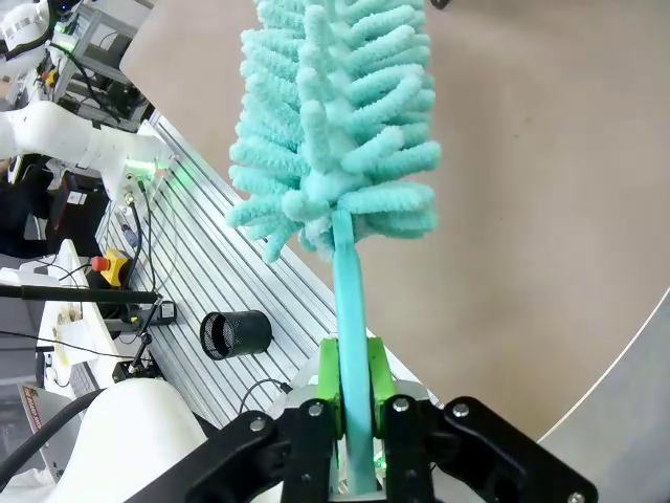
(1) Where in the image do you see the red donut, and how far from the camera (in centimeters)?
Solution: can't see any red donut
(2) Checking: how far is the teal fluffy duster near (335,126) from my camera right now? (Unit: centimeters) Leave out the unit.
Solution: 13.5
